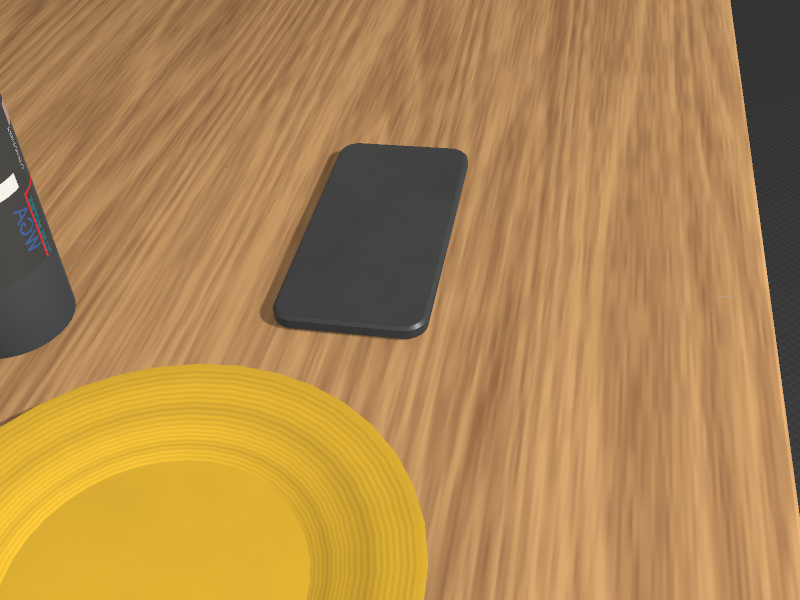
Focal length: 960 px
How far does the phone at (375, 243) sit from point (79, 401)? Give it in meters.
0.167
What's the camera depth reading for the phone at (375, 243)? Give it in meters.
0.495
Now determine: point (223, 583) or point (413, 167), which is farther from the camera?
point (413, 167)
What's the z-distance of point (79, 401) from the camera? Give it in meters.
0.410
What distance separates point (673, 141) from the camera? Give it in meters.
0.568
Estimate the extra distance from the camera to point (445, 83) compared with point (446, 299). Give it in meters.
0.163
